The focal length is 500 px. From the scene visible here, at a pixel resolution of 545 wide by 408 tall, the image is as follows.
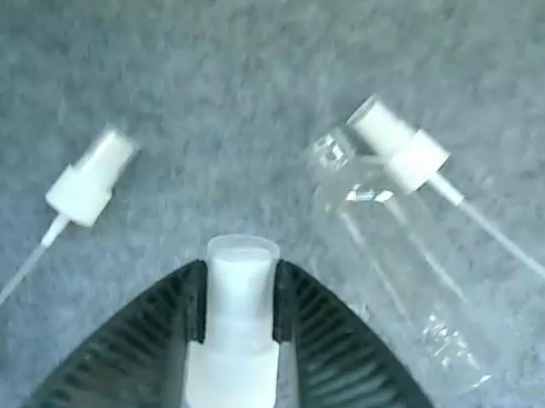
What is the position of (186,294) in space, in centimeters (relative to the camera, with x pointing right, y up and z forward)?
(-1.9, -2.0, 11.3)

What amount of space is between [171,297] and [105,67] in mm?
149

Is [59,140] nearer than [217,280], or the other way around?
[217,280]

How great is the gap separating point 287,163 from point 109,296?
0.332 ft

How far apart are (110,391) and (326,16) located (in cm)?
18.5

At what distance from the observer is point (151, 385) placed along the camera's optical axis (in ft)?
0.280

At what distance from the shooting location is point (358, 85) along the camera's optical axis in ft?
0.726

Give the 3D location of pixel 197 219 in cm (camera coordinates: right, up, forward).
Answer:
(-3.4, -0.7, 22.7)

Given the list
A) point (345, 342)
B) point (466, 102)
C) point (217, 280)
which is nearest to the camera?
point (345, 342)

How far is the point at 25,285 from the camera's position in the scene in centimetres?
23.1

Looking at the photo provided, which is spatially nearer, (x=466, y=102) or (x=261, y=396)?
(x=261, y=396)

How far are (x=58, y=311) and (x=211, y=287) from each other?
0.458 ft

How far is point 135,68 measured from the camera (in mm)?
223

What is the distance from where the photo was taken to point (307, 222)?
226 millimetres

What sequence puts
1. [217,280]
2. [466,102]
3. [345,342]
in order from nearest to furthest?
[345,342] < [217,280] < [466,102]

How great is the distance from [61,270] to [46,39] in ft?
0.346

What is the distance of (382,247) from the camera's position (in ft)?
0.739

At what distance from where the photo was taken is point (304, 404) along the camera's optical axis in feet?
0.270

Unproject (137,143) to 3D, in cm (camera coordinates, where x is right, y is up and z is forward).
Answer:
(-6.1, 2.7, 22.6)

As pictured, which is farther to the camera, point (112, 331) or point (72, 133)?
point (72, 133)

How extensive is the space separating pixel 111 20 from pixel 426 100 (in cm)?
14.5

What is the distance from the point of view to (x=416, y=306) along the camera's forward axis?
0.227 m

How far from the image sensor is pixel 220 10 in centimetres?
22.1
